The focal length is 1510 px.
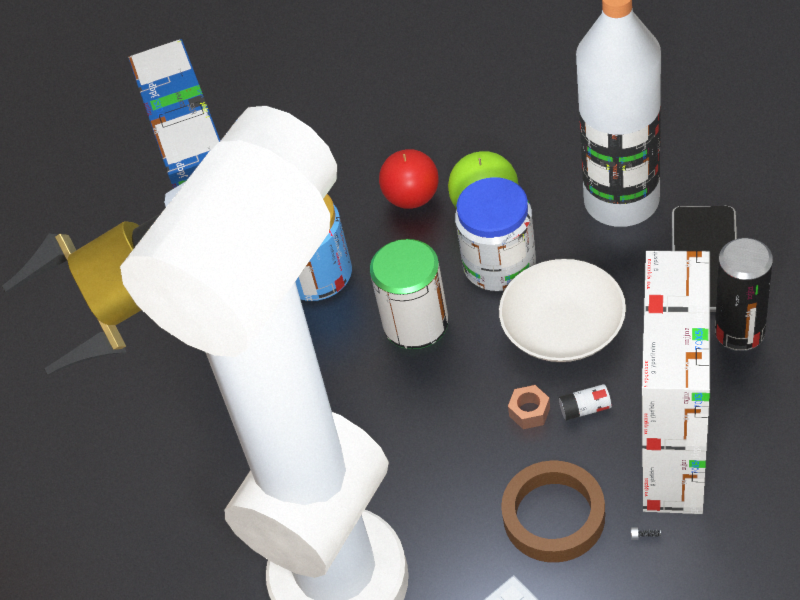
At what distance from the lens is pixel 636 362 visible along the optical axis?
1624 millimetres

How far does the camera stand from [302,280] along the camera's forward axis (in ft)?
5.567

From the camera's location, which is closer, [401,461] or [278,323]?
[278,323]

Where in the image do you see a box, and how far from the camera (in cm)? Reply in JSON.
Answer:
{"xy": [675, 381], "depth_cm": 133.6}

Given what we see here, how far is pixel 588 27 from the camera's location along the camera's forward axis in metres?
1.943

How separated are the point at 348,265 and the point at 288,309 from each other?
2.023ft

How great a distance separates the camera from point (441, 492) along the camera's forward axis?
1.559 m

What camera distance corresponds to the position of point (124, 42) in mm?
2044

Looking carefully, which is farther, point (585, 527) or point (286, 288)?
point (585, 527)

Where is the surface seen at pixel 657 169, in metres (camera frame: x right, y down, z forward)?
(0.290, -0.147, 1.697)

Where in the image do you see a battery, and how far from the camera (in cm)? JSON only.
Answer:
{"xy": [585, 402], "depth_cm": 157.4}

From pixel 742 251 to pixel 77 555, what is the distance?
0.753 meters

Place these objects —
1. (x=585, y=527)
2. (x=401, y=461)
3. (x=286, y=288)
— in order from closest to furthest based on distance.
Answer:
(x=286, y=288) < (x=585, y=527) < (x=401, y=461)

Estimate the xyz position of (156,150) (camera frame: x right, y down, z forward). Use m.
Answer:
(-0.309, -0.190, 1.912)

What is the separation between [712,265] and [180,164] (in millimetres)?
601

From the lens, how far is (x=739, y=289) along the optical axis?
1527mm

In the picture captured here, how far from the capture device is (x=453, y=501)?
61.07 inches

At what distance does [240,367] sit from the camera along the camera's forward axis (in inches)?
44.76

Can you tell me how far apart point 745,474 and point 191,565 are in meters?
0.572
